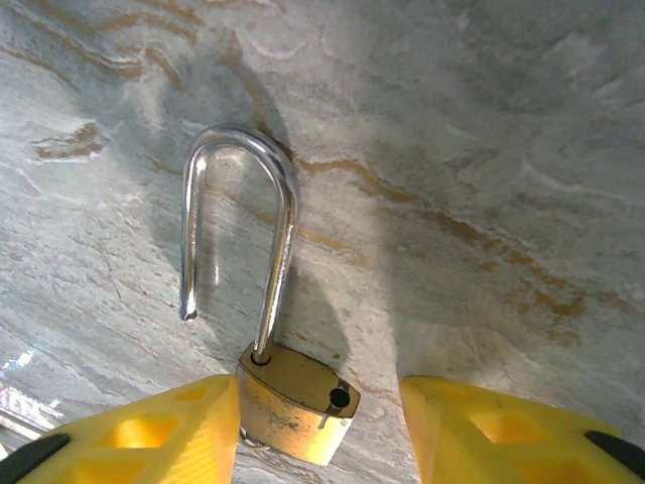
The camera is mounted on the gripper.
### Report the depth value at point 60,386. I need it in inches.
about 7.0 in

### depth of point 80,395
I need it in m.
about 0.176 m

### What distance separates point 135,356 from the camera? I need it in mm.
about 134 mm

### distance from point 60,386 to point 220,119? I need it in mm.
about 173 mm

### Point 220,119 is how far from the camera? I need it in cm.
about 6.9 cm

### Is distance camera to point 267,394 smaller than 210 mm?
yes

